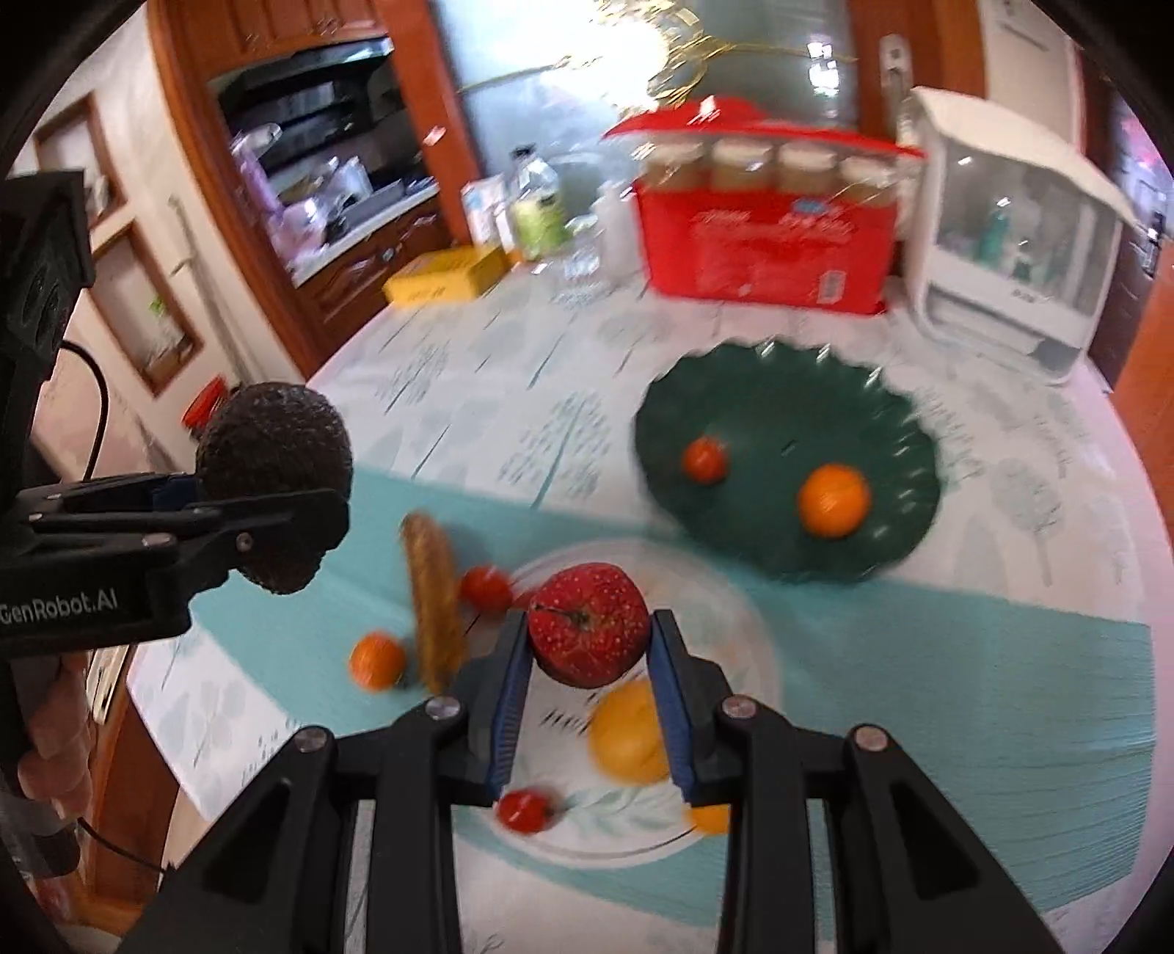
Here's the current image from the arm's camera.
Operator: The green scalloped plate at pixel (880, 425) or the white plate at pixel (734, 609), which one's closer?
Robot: Pretty sure it's the white plate.
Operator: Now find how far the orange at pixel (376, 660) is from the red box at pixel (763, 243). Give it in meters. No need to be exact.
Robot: 0.50 meters
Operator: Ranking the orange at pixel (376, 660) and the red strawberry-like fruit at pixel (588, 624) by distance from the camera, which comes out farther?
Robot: The farther one is the orange.
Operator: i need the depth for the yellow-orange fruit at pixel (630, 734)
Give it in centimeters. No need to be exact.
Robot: I'd estimate 18 centimeters.
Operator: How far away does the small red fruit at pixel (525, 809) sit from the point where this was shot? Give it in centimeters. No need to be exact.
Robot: Its depth is about 19 centimeters.
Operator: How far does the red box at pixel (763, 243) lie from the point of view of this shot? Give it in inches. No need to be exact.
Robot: Approximately 15 inches.
